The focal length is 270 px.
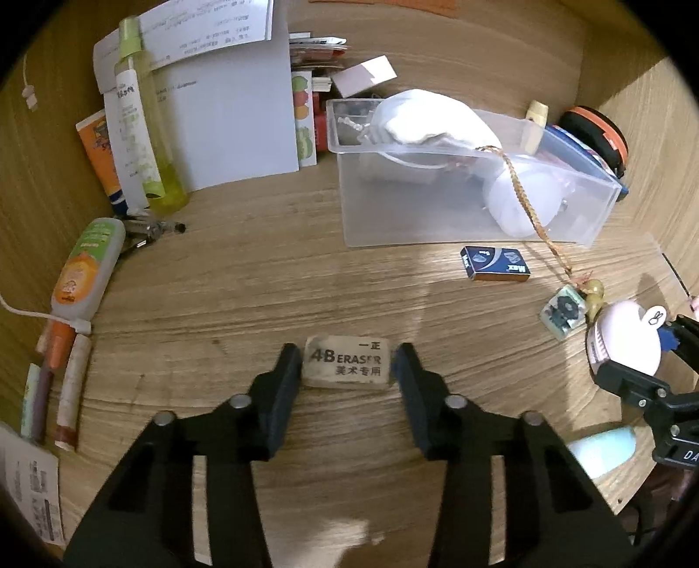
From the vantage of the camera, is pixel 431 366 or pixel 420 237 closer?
pixel 431 366

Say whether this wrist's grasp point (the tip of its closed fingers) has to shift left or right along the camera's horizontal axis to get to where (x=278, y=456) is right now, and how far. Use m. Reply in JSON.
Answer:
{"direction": "left", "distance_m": 0.031}

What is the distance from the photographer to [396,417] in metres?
0.108

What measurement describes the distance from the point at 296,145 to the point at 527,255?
0.801ft

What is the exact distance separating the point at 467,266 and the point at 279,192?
0.579 ft

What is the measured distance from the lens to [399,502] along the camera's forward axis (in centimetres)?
8.1

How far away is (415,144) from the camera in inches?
4.88

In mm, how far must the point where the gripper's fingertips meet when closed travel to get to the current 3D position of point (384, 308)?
34

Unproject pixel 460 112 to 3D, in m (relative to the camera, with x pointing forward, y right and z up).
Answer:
(0.128, 0.067, 0.103)

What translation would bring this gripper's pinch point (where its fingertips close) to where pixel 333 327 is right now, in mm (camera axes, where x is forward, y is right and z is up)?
(11, -8, 11)

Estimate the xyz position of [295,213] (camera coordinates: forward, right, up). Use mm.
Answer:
(212, -44, 56)

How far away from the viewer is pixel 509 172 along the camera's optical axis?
0.449 ft

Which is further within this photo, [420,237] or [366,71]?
[366,71]

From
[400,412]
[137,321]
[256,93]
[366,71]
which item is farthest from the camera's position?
[366,71]

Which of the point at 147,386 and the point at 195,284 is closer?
the point at 147,386

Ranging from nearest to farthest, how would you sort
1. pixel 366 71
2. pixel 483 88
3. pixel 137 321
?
pixel 137 321 < pixel 366 71 < pixel 483 88

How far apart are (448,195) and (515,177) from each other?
45 mm

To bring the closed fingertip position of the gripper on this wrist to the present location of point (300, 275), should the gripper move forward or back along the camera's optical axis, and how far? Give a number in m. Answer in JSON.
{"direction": "forward", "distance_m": 0.035}

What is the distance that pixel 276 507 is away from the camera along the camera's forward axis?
0.260 feet

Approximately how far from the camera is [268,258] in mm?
176

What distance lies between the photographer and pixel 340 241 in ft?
0.616

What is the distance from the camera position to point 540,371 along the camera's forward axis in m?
0.117

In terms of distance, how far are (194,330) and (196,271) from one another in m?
0.051

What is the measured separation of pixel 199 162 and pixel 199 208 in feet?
0.188

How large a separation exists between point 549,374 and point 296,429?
13.8 cm

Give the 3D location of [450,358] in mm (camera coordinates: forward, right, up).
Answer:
(127, 52, -39)

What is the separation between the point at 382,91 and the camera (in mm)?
313
